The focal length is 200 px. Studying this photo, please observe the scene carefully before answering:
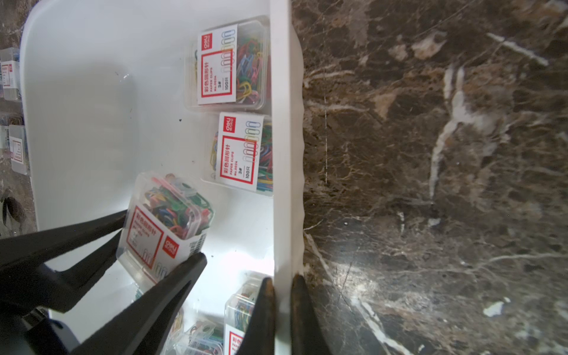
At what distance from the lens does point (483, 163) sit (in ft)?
0.366

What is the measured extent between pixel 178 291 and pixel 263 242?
0.068 meters

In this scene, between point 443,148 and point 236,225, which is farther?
point 236,225

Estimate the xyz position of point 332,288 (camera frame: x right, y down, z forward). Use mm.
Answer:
(38, 80, 152)

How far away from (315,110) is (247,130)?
0.167ft

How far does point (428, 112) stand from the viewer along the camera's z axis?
0.120 m

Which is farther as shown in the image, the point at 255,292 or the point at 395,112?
the point at 255,292

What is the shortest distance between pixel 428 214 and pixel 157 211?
0.170 metres

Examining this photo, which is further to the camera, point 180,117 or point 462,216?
point 180,117

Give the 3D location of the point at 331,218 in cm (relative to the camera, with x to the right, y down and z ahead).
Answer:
(3.6, 2.9, 14.8)

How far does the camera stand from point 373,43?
0.127 m

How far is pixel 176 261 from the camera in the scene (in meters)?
0.121

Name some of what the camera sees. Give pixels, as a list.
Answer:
- storage box (77, 92)

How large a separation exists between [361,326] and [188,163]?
192 millimetres

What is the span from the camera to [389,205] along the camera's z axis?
0.433 feet

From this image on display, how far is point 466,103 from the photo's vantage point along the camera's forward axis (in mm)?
112

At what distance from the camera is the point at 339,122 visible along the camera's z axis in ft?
0.459

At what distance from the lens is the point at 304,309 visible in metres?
0.073
